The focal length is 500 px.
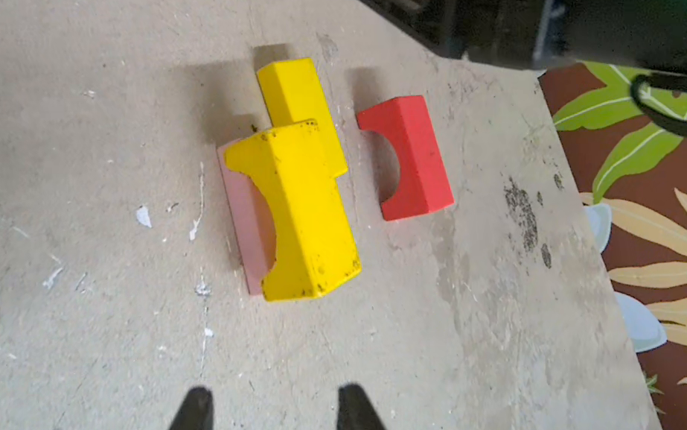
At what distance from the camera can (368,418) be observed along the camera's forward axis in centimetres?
9.0

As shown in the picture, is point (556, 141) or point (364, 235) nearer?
point (364, 235)

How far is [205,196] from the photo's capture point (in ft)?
0.66

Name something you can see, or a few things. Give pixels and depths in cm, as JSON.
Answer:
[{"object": "pink block", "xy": [239, 210], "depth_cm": 20.1}]

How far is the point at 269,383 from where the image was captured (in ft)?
0.70

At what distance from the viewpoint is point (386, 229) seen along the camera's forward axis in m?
0.29

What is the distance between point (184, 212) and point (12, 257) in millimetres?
63

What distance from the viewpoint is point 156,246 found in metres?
0.18

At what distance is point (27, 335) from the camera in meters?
0.14

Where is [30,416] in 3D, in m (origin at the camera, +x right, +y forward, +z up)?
(-0.091, 0.144, -0.054)

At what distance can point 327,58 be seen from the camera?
28.0cm

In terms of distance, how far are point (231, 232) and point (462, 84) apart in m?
0.27

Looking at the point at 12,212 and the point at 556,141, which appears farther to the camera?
the point at 556,141

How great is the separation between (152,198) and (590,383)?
0.42 m

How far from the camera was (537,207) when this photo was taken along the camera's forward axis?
0.47 metres

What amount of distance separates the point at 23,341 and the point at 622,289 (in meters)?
0.65

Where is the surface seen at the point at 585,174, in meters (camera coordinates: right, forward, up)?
(0.279, 0.633, 0.050)

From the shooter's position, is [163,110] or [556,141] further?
[556,141]
